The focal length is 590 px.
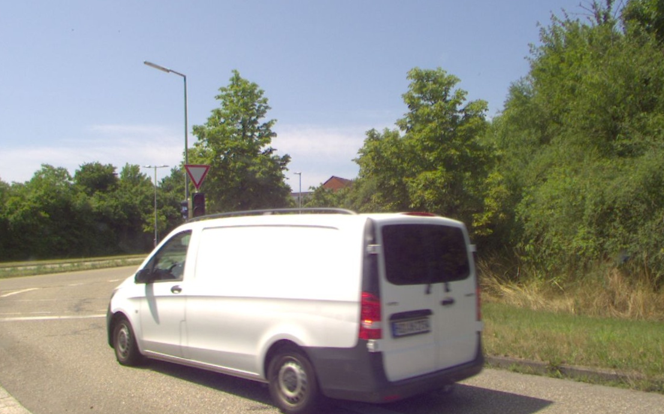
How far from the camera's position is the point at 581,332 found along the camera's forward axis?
30.9 feet

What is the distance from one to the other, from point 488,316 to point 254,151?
2377 centimetres

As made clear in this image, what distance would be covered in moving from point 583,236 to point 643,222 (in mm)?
1275

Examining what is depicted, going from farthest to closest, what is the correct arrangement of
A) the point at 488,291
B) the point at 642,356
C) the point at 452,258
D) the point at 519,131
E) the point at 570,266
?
the point at 519,131 → the point at 570,266 → the point at 642,356 → the point at 488,291 → the point at 452,258

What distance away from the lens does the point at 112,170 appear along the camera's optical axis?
2984 inches

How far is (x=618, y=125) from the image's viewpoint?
16.6 metres

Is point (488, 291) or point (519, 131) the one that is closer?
point (488, 291)

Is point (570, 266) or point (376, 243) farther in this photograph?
point (570, 266)

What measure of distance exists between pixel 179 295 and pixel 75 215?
67010mm

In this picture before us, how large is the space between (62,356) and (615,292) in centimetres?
1149

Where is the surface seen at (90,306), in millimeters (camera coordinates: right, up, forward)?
(-6737, -2653, 15919)

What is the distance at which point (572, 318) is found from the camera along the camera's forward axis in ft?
39.8

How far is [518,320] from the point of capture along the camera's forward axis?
11.0 meters

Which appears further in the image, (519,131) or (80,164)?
(80,164)

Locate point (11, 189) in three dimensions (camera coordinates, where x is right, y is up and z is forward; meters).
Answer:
(-34.41, 1.81, 61.52)

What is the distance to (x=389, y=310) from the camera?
4579mm

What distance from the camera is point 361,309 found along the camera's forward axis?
4.75 metres

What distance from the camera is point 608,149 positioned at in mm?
16790

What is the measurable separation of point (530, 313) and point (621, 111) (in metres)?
6.23

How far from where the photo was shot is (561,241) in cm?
1502

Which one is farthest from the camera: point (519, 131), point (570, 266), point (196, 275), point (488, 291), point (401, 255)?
point (519, 131)

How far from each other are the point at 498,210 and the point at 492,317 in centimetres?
1086

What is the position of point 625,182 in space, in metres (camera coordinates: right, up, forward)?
(6.77, 0.51, 14.13)
